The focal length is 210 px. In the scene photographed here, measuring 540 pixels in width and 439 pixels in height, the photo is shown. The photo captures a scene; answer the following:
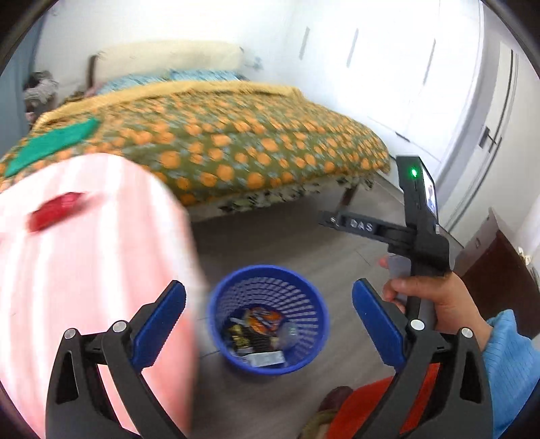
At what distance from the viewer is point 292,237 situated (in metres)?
0.947

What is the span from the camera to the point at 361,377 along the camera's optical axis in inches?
20.28

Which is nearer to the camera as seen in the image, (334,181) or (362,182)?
(334,181)

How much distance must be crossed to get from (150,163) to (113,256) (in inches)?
13.08

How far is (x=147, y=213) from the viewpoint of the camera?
235 mm

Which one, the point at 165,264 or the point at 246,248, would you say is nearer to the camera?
the point at 165,264

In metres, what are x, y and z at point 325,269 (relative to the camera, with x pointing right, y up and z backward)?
(0.238, -0.183, -0.841)

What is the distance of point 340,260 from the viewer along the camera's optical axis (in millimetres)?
897

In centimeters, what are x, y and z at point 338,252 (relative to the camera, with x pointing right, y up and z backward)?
(32.5, -12.4, -93.1)

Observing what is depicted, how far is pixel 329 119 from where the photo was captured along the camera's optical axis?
0.915 m

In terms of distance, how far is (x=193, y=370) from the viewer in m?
0.128

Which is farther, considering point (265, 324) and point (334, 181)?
point (334, 181)

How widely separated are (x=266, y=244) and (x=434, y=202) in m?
0.734

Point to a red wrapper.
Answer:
(57, 208)

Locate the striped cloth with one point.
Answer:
(84, 263)

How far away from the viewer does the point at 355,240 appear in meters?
1.018

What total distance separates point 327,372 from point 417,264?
0.559 m

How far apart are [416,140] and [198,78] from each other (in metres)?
2.021

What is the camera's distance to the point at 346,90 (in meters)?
1.607
